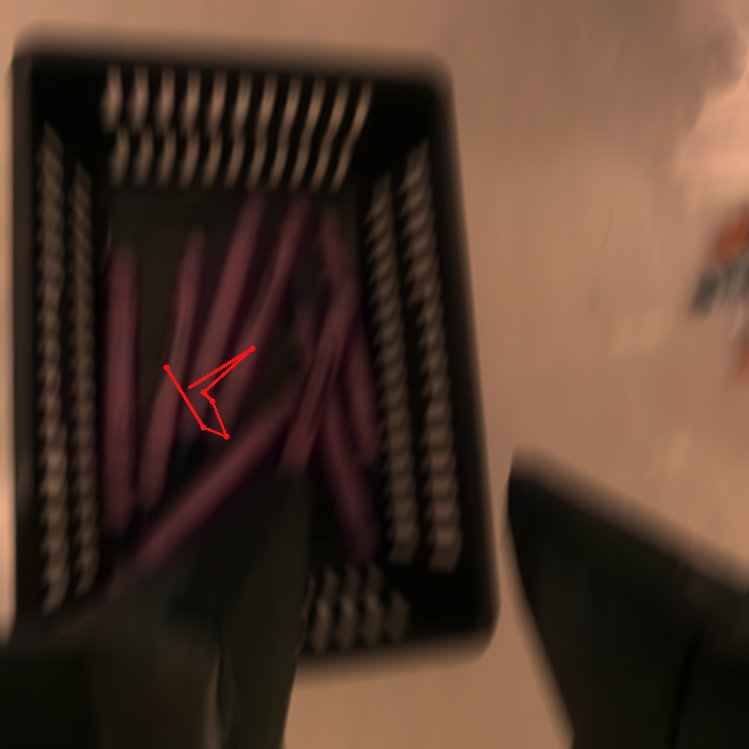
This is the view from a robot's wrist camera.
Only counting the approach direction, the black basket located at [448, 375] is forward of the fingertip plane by 76 mm.
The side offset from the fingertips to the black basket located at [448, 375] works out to 18 mm to the right.
